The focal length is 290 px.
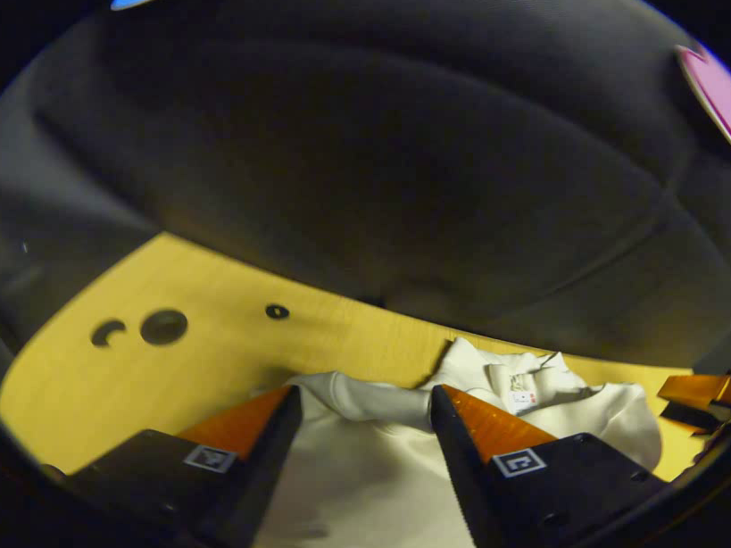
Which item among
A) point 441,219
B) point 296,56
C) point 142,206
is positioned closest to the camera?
point 296,56

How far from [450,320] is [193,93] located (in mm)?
333

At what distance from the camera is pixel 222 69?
11.7 centimetres

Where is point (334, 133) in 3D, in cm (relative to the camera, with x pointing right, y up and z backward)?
(-1.9, 9.2, -14.7)

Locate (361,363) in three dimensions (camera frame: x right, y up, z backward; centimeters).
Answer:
(-0.4, -9.5, -25.3)

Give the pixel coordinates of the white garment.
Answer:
(373,483)

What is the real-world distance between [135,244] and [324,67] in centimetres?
36.6

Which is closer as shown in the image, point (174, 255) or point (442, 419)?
point (442, 419)

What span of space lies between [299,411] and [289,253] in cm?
17.6

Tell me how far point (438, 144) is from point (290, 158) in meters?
0.096

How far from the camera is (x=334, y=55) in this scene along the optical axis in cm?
10.5

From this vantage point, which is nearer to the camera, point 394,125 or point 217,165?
point 394,125

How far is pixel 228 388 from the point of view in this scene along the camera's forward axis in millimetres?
196

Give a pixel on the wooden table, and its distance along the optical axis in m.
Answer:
(203, 359), 0.212 m

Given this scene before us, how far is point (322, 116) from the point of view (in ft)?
0.454

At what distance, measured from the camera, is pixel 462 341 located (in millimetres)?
294

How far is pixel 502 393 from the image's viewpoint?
242 millimetres

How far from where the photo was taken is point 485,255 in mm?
195

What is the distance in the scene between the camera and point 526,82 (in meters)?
0.091
